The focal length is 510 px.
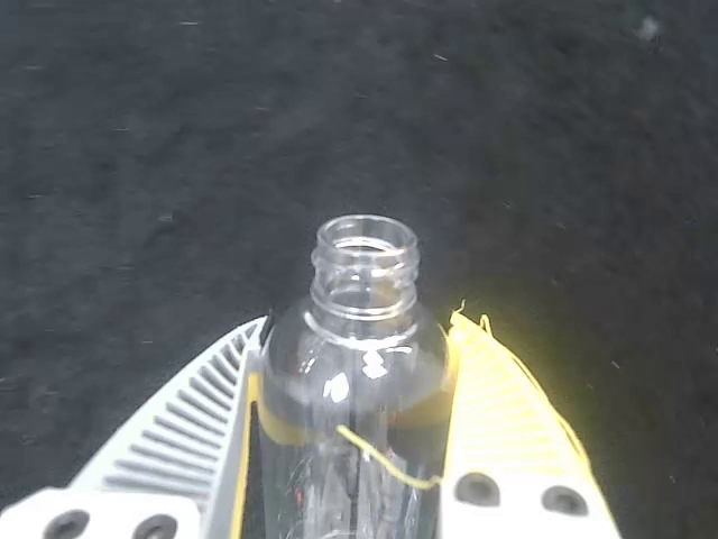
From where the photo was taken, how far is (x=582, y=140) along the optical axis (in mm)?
198

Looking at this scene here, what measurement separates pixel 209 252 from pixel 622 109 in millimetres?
168

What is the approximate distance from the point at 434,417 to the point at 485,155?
117mm

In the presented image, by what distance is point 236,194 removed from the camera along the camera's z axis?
182 millimetres

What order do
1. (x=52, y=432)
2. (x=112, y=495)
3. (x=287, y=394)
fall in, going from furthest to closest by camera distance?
1. (x=52, y=432)
2. (x=287, y=394)
3. (x=112, y=495)

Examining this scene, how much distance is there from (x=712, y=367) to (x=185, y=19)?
0.238 meters

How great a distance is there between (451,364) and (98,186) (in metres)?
0.136

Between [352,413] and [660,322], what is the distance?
151mm

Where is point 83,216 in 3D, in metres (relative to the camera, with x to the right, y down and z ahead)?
(-0.090, -0.016, 0.176)

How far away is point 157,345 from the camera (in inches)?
6.89

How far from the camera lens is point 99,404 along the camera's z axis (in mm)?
172

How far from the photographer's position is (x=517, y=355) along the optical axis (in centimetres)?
18.9

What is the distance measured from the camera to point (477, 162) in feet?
0.631

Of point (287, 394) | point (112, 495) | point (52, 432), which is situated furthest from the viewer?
point (52, 432)

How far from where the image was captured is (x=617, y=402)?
0.631ft

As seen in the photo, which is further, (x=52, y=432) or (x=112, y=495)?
(x=52, y=432)

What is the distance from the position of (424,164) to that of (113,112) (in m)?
0.112

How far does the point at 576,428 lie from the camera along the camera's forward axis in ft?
0.621

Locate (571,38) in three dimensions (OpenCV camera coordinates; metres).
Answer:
(0.088, -0.088, 0.200)

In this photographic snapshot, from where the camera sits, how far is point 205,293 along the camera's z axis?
0.178 m

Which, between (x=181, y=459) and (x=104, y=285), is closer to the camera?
(x=181, y=459)

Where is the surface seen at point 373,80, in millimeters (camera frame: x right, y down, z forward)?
(10, -68, 190)

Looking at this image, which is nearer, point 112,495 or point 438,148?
point 112,495
